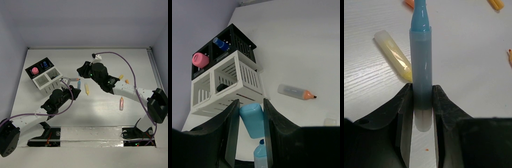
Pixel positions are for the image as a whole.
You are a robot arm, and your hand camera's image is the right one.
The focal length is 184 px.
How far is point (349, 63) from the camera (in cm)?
25.5
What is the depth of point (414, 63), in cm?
11.9
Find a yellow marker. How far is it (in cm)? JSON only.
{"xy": [394, 55], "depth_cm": 27.7}
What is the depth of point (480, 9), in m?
0.440
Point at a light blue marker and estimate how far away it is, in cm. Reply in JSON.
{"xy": [420, 60], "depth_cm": 11.7}
